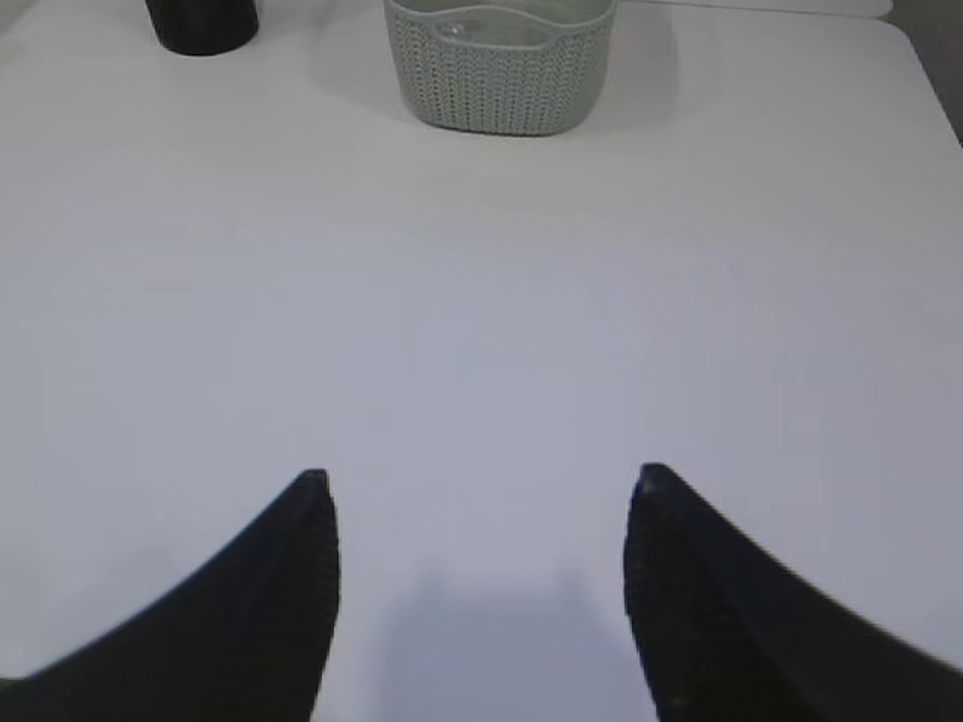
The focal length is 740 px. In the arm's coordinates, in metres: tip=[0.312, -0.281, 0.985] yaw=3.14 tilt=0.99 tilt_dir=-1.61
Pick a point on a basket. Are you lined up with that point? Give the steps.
Basket: pixel (497, 77)
Spot straight below the gripper: (444, 678)
Offset right in the picture ≈ 0.031 m
Offset up in the picture ≈ 0.350 m
Picture right, in the arm's axes = (cos(yaw), sin(yaw)) = (cos(3.14), sin(3.14)) = (-1.000, 0.002)
Picture up, in the arm's axes = (-sin(yaw), cos(yaw)) = (-0.002, -1.000)
Move = offset right * picture right + offset up * picture up = 0.031 * (-1.000, 0.002) + 0.350 * (-0.002, -1.000) = (-0.032, -0.350) m
New position = tip + move = (0.312, -0.281) + (-0.032, -0.350) = (0.280, -0.631) m
Distance to move = sqrt((-0.032)^2 + (-0.350)^2) = 0.351 m
Lined up (within 0.02 m)? 0.351 >= 0.02, so no
